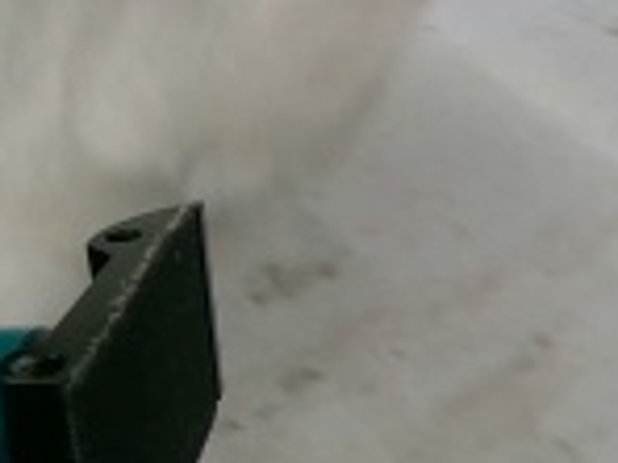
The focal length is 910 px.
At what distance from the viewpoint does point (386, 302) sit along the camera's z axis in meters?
0.201

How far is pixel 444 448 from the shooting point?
170mm

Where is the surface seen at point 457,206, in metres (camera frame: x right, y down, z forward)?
(0.036, -0.006, 0.218)

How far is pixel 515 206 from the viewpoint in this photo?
212mm

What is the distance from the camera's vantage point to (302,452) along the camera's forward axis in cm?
17.8

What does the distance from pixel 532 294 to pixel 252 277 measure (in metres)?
0.067

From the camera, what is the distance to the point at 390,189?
0.228 m

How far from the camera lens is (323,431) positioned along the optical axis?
18.0 centimetres

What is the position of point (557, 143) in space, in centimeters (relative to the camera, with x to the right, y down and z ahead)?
(6.3, -2.2, 22.5)

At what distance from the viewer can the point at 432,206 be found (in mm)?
220

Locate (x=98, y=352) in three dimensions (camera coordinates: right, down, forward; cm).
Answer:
(-1.8, 1.1, 8.2)

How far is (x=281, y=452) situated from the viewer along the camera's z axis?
0.179 metres

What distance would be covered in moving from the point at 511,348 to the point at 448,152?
2.66 inches

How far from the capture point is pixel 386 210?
0.223 m
